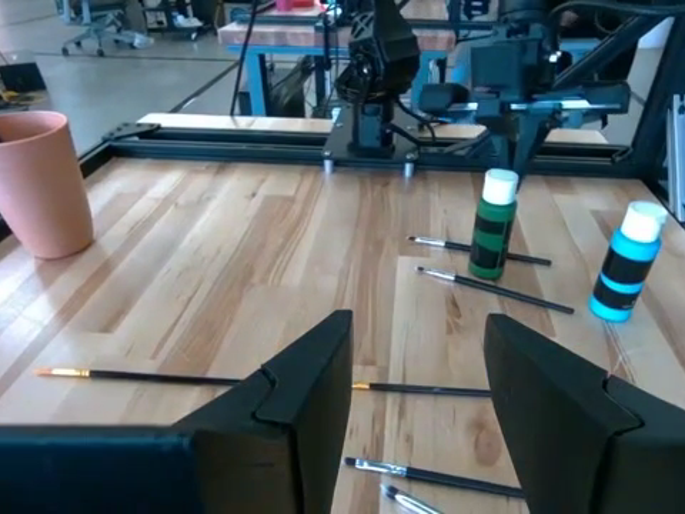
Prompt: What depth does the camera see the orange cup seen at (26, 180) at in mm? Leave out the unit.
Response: 416

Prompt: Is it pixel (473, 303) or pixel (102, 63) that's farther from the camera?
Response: pixel (102, 63)

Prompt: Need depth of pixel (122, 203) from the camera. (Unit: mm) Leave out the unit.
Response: 563

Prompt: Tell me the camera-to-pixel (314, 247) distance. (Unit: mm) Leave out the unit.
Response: 474

